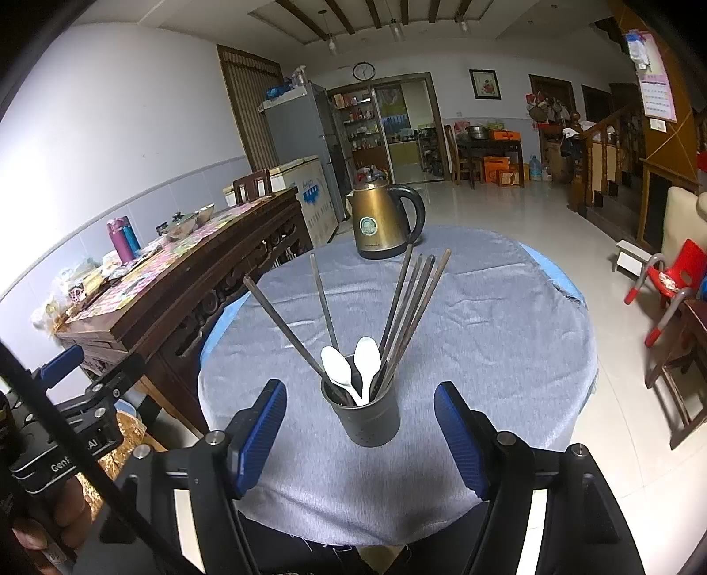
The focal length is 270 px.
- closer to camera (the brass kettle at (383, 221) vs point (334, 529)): point (334, 529)
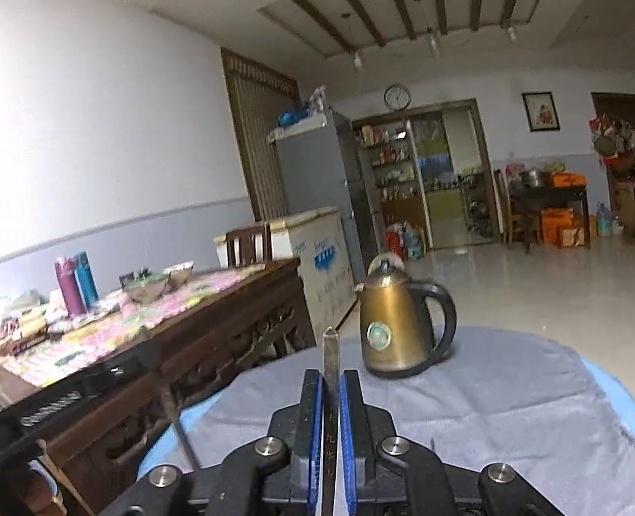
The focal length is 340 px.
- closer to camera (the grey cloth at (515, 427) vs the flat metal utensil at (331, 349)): the flat metal utensil
